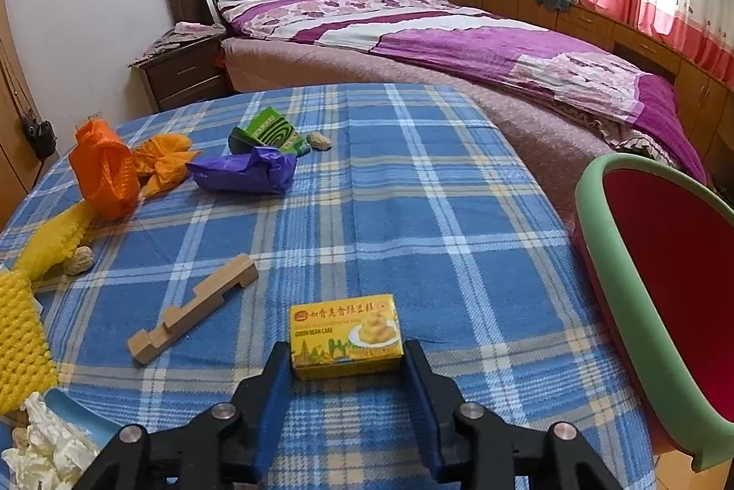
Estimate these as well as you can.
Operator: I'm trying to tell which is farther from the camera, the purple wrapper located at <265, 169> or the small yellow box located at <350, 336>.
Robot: The purple wrapper
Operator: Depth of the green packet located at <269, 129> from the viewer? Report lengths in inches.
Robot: 9.7 inches
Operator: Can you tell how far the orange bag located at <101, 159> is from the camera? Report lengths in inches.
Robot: 6.3 inches
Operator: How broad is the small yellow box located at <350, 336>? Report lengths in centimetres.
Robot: 4.1 centimetres
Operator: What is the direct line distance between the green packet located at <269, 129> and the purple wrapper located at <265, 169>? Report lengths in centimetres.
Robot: 8.2 centimetres
